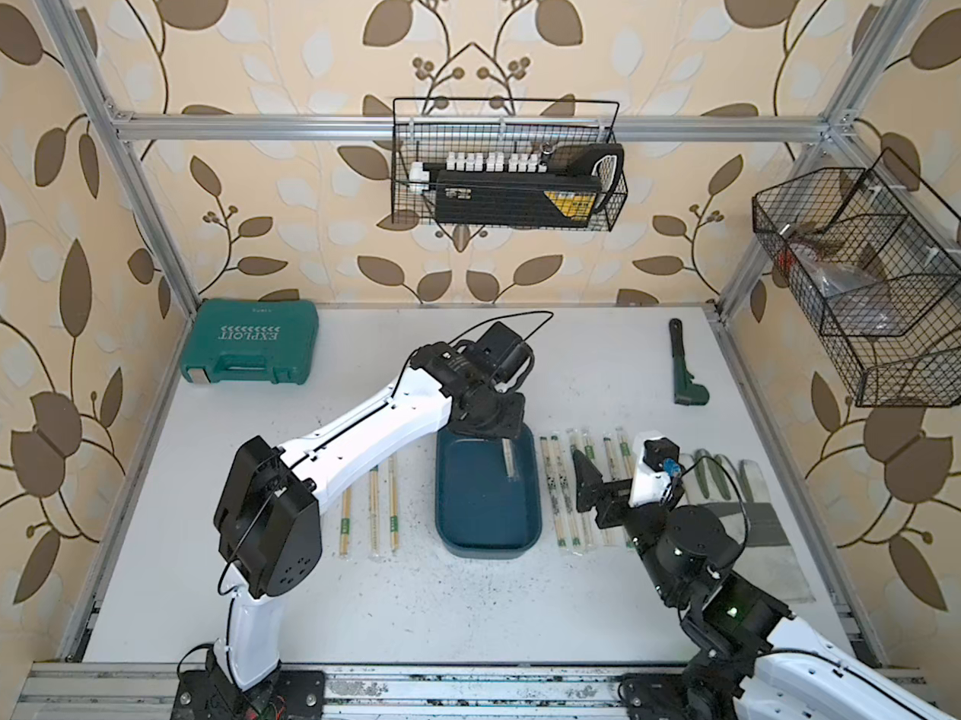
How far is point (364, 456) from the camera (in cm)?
52.8
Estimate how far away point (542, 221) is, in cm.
88.1
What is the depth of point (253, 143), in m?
0.972
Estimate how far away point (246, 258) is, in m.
1.173
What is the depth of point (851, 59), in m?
0.861
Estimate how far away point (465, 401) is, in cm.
59.8
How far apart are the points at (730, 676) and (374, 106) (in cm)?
93.4
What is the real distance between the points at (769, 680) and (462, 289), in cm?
86.8
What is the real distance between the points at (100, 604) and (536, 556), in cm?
67.2
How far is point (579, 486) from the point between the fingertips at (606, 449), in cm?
7.1
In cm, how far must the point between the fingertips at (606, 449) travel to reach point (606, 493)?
9.5
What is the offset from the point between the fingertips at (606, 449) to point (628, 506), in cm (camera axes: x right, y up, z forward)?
-0.1, -5.6, -8.6
